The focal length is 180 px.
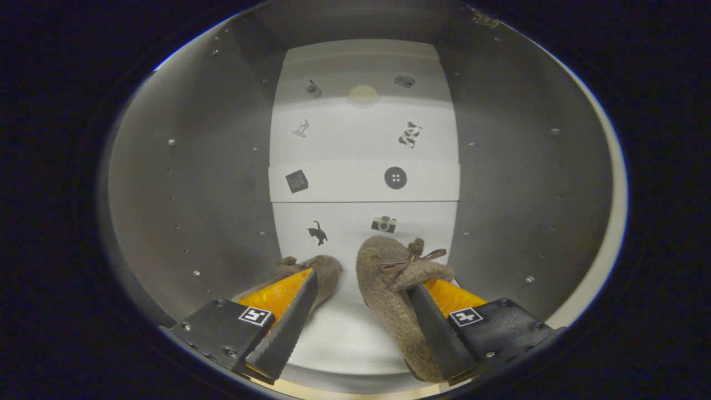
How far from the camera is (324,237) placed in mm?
301

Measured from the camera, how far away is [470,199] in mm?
241

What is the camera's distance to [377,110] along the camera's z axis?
0.261 metres

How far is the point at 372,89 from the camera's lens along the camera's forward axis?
25.3 cm

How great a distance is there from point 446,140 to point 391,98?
12.6 cm

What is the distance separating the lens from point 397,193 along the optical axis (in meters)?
0.281

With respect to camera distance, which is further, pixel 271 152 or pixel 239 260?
pixel 271 152

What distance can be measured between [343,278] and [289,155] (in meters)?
0.267

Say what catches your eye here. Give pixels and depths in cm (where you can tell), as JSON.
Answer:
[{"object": "white back panel", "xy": [355, 139], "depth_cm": 27.1}, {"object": "shoe cabinet", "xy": [194, 183]}, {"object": "white shelf", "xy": [364, 183], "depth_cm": 28.2}]

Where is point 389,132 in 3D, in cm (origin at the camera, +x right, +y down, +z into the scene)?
(4.6, -12.8, 26.6)

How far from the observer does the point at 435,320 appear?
72 mm

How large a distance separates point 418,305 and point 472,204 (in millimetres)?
202

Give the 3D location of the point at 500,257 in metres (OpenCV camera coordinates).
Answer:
(0.167, 0.076, 0.154)

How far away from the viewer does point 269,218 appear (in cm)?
29.2

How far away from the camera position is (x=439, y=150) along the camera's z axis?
10.46 inches

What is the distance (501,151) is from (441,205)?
15.0 centimetres

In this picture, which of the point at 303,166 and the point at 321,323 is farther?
the point at 303,166

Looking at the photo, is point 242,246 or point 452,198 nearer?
point 242,246
